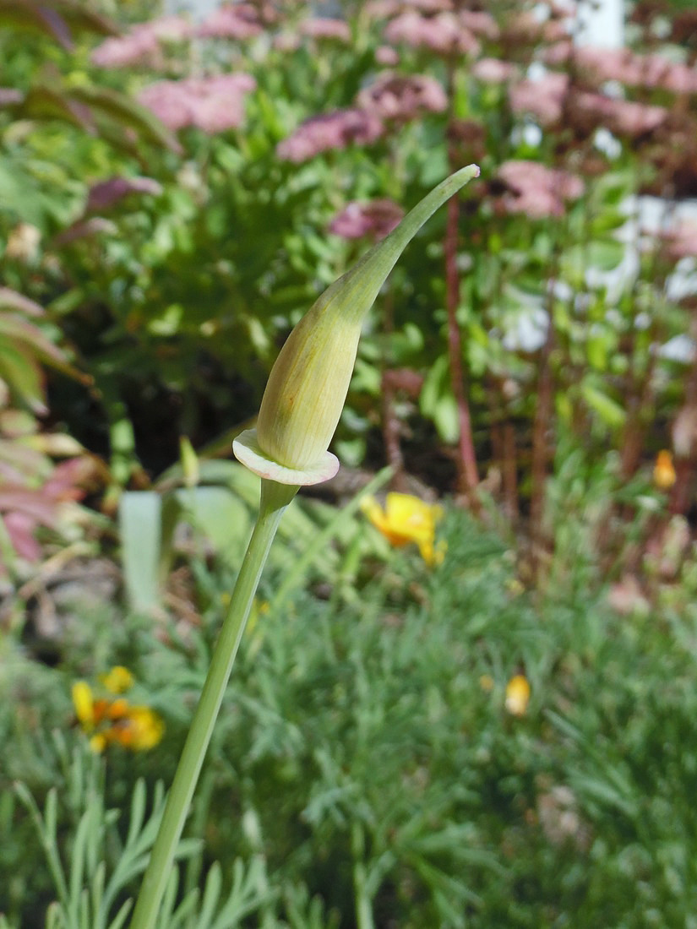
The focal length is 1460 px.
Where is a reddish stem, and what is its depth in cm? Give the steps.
Position in the image: (457, 362)
Edges: (449, 201), (471, 502)
Apparent span = sqrt((471 - 449)^2 + (502 - 201)^2) = 302 px
True span ≈ 21.3 cm
Distance from the camera = focal length * true span / apparent span = 1460 * 21.3 / 302 = 103.0 cm
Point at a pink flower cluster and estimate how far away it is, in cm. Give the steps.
Position in the image: (200, 101)
Edges: (141, 103), (253, 89)
Apparent span = sqrt((253 - 141)^2 + (103 - 89)^2) = 113 px
True span ≈ 8.1 cm
Distance from the camera = focal length * true span / apparent span = 1460 * 8.1 / 113 = 104.7 cm
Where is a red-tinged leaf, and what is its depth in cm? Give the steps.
Position in the image: (126, 114)
Edges: (73, 87), (182, 149)
Apparent span = sqrt((182 - 73)^2 + (149 - 87)^2) = 125 px
True span ≈ 6.9 cm
Distance from the camera = focal length * true span / apparent span = 1460 * 6.9 / 125 = 80.6 cm
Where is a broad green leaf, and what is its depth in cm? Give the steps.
Position in the image: (140, 547)
Edges: (138, 491), (144, 611)
Apparent span = sqrt((144 - 138)^2 + (611 - 491)^2) = 120 px
True span ≈ 8.0 cm
Distance from the camera = focal length * true span / apparent span = 1460 * 8.0 / 120 = 97.3 cm
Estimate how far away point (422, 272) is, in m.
1.20
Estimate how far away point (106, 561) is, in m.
1.11
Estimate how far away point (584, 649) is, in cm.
74.6
